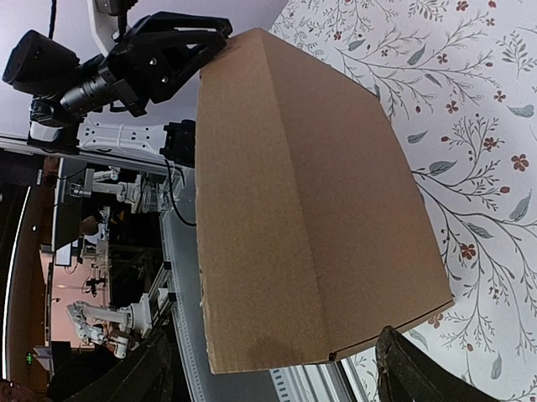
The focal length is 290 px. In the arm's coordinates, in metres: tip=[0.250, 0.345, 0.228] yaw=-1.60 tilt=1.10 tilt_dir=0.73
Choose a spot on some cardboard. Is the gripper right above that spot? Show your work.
Cardboard: at (317, 249)
Spot straight below the gripper: (459, 289)
Offset right in the picture ≈ -0.019 m
Offset up in the picture ≈ 0.039 m
Picture right, in the arm's axes = (cos(yaw), sin(yaw)) = (cos(-1.60), sin(-1.60)) = (-0.029, -1.000)
Picture up, in the arm's axes = (-sin(yaw), cos(yaw)) = (1.000, -0.029)
Move = offset right × picture right + offset up × picture up = -0.019 × (-0.029, -1.000) + 0.039 × (1.000, -0.029) = (0.040, 0.018) m
Target = tip + move = (0.250, 0.345) + (0.040, 0.018) = (0.290, 0.363) m
Distance to move = √(0.040² + 0.018²) = 0.044 m
Lined up (within 0.02 m)? 0.044 ≥ 0.02, so no
